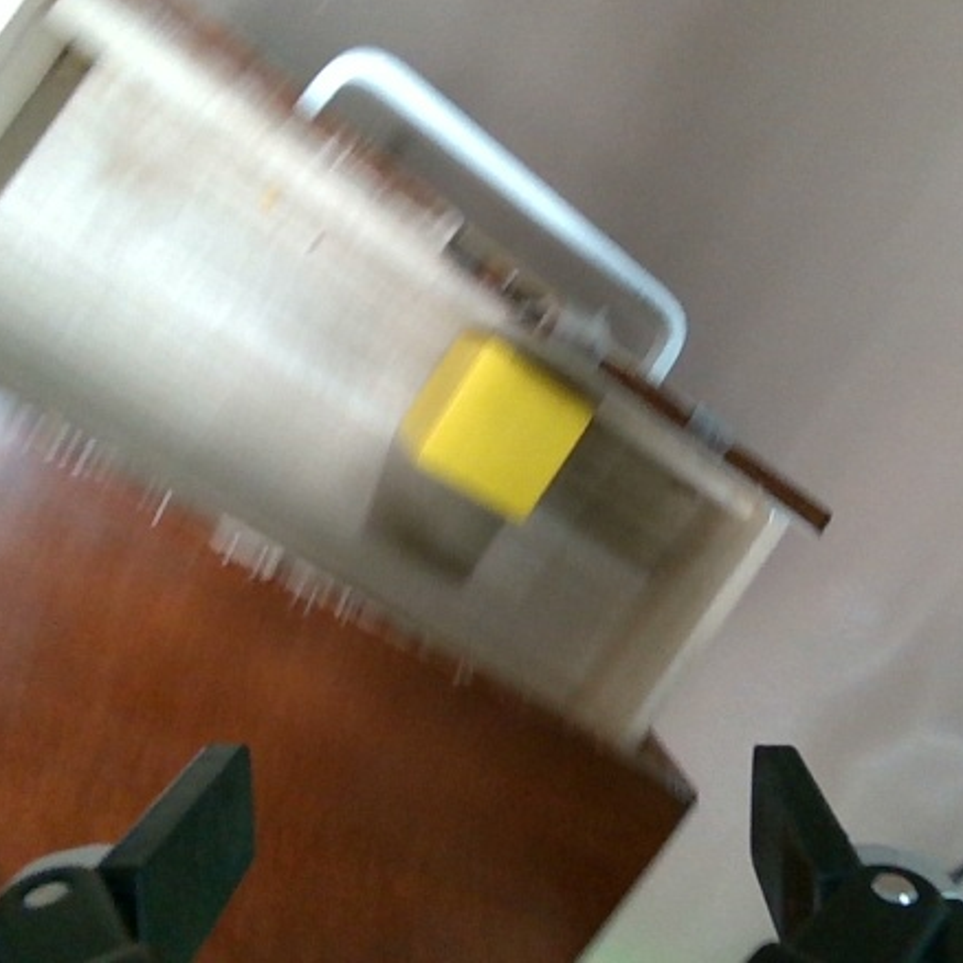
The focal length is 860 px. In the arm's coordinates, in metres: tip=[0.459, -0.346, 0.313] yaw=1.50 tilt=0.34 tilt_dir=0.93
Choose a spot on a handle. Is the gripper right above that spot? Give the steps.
Handle: pixel (508, 196)
Going straight down, the gripper lands at: (390, 474)
Error right in the picture ≈ 0.055 m
Error up in the picture ≈ 0.109 m
Picture right, in the arm's axes = (cos(yaw), sin(yaw)) = (cos(1.50), sin(1.50)) = (0.071, 0.997)
Picture up, in the arm's axes = (-sin(yaw), cos(yaw)) = (-0.997, 0.071)
Move = error right * picture right + error up * picture up = 0.055 * (0.071, 0.997) + 0.109 * (-0.997, 0.071) = (-0.105, 0.063) m
New position = tip + move = (0.459, -0.346) + (-0.105, 0.063) = (0.354, -0.283) m
Distance to move = sqrt((-0.105)^2 + 0.063^2) = 0.122 m
Lined up (within 0.02 m)? 0.122 >= 0.02, so no
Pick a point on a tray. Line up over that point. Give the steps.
Tray: pixel (201, 304)
Going straight down, the gripper lands at: (390, 474)
Error right in the picture ≈ -0.064 m
Error up in the picture ≈ 0.073 m
Picture right, in the arm's axes = (cos(yaw), sin(yaw)) = (cos(1.50), sin(1.50)) = (0.071, 0.997)
Picture up, in the arm's axes = (-sin(yaw), cos(yaw)) = (-0.997, 0.071)
Move = error right * picture right + error up * picture up = -0.064 * (0.071, 0.997) + 0.073 * (-0.997, 0.071) = (-0.077, -0.059) m
New position = tip + move = (0.459, -0.346) + (-0.077, -0.059) = (0.382, -0.405) m
Distance to move = sqrt((-0.077)^2 + (-0.059)^2) = 0.097 m
Lined up before the move (within 0.02 m)? 0.097 >= 0.02, so no
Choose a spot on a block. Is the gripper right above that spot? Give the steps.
Block: pixel (495, 425)
Going straight down, the gripper lands at: (390, 474)
Error right in the picture ≈ 0.035 m
Error up in the picture ≈ 0.028 m
Picture right, in the arm's axes = (cos(yaw), sin(yaw)) = (cos(1.50), sin(1.50)) = (0.071, 0.997)
Picture up, in the arm's axes = (-sin(yaw), cos(yaw)) = (-0.997, 0.071)
Move = error right * picture right + error up * picture up = 0.035 * (0.071, 0.997) + 0.028 * (-0.997, 0.071) = (-0.025, 0.037) m
New position = tip + move = (0.459, -0.346) + (-0.025, 0.037) = (0.434, -0.309) m
Distance to move = sqrt((-0.025)^2 + 0.037^2) = 0.045 m
Lined up (within 0.02 m)? 0.045 >= 0.02, so no
